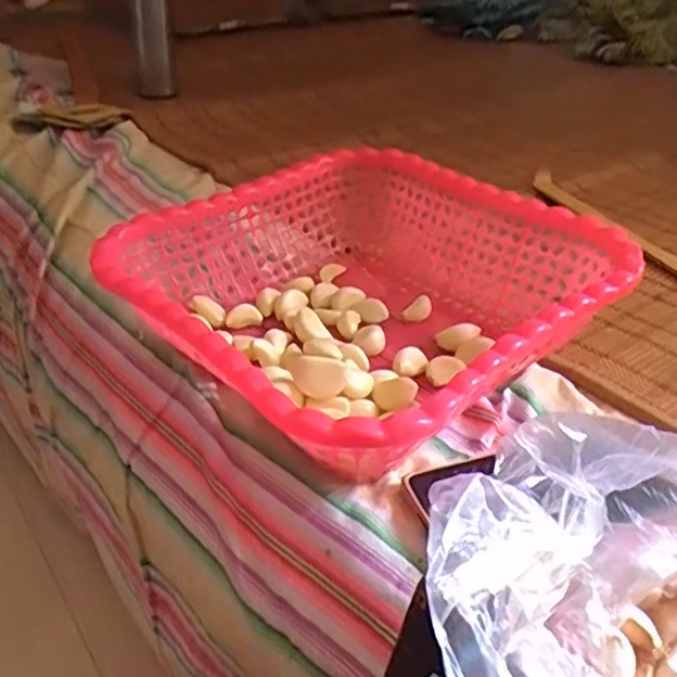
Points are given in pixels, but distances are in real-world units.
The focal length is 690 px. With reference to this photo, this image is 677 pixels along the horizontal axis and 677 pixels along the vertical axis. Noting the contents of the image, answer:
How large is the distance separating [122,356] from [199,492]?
12.9 centimetres

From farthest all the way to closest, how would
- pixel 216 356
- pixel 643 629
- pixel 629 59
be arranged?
1. pixel 629 59
2. pixel 216 356
3. pixel 643 629

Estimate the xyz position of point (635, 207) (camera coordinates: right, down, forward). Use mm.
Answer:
(332, -146, 767)

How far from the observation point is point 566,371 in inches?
19.66

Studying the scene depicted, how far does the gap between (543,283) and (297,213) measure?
214 millimetres

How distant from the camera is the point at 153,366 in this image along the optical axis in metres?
0.494

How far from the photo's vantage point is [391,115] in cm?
93.3

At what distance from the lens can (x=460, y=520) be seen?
0.255 metres

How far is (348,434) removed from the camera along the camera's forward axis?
33.3 cm

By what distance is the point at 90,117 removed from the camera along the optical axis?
743 millimetres

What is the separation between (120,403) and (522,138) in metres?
0.679

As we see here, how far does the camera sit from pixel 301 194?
0.594 metres

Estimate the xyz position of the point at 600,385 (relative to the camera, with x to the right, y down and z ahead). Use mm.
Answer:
(185, 33, 483)

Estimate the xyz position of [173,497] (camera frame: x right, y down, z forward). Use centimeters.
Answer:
(-10.8, 10.4, 44.9)

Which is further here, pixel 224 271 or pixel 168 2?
pixel 168 2

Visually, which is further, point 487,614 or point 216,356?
point 216,356

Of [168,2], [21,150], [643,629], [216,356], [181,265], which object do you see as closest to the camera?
[643,629]

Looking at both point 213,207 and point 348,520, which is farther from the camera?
point 213,207

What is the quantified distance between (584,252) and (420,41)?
44.62 inches

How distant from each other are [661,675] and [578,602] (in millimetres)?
46

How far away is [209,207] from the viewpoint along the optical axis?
53.4 cm

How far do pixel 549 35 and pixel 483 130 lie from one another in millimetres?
549

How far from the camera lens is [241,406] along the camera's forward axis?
468 millimetres
